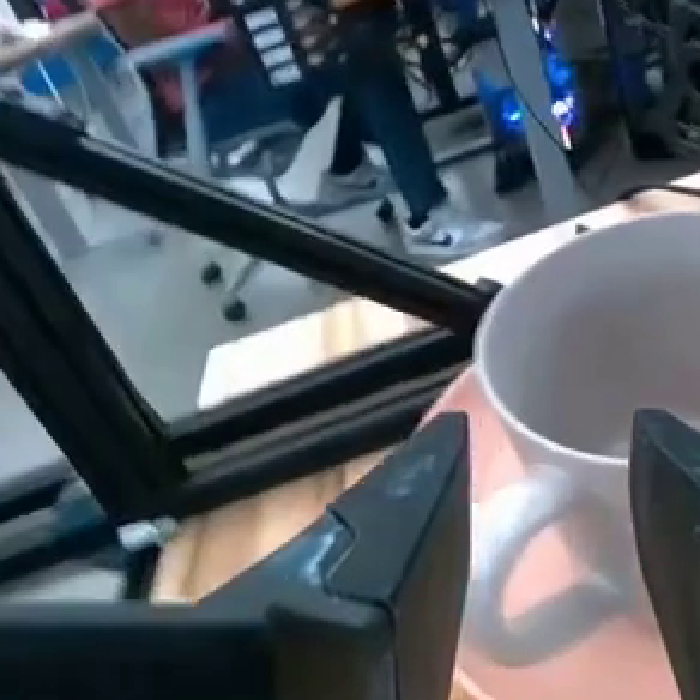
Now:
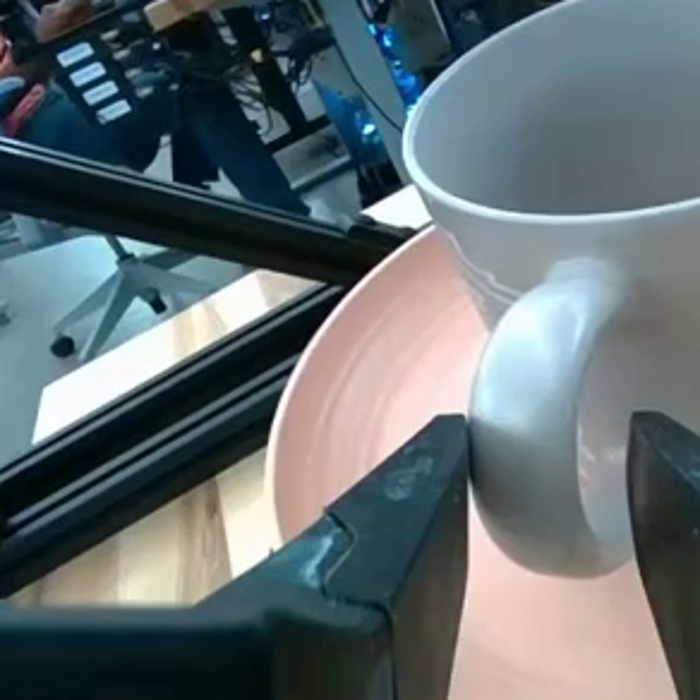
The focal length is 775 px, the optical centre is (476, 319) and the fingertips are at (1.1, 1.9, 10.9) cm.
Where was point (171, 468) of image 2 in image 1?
[315, 450]
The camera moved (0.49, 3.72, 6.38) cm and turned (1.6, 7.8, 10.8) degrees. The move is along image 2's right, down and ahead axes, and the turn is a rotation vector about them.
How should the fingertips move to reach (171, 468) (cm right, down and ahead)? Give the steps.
Same point in image 1: (315, 450)
Lens distortion: small
Without the rotation = (315, 450) rotated by (-1.6, -7.8, -10.8) degrees = (232, 517)
Parallax in x = 232 - 171 = 61 px
Pixels from centre = 232 - 476 = -244 px
Depth = (focal length × move right - pixels from centre × move ahead) / parallax = (775 × 0.49 - (-244) × 6.38) / 61 = (379.75 - (-1556.72)) / 61 = 1936.47 / 61 = 31.7 cm
Right of the camera = (x - centre x) × depth / focal length = (171 - 476) × 31.7 / 775 = -12.5 cm
Down from the camera = (y - centre y) × depth / focal length = (468 - 319) × 31.7 / 775 = 6.1 cm
Offset = (right, down, depth) - fingertips = (-12.5, 6.1, 31.7) - (1.1, 1.9, 10.9) = (-13.6, 4.2, 20.8) cm
Is that point where the fingertips would close? no
